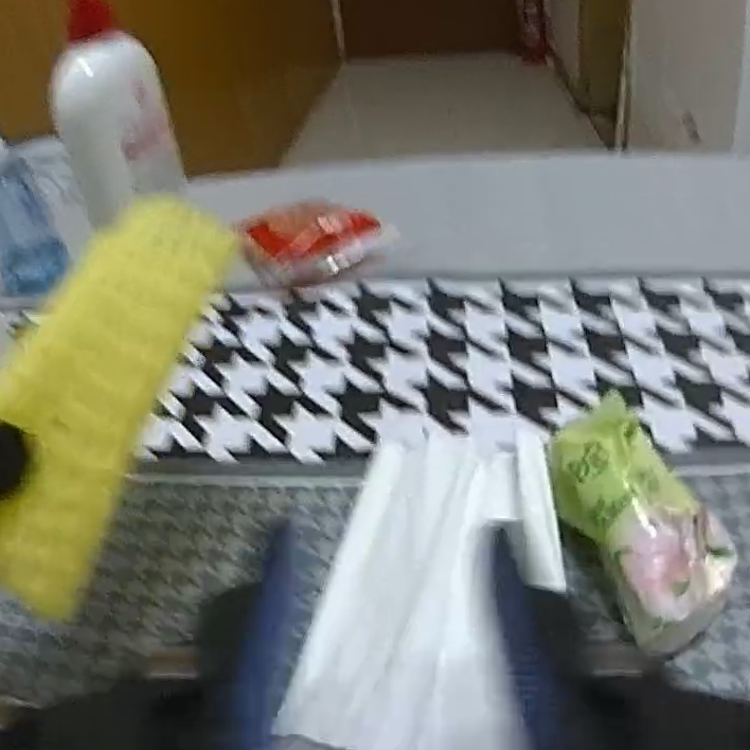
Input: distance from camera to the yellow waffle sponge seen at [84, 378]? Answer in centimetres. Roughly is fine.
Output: 15 centimetres
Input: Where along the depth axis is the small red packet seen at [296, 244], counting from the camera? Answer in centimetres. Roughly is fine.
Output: 34 centimetres
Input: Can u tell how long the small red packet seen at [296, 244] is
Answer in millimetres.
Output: 74 millimetres
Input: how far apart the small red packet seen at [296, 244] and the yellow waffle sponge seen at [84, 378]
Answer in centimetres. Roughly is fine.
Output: 20 centimetres
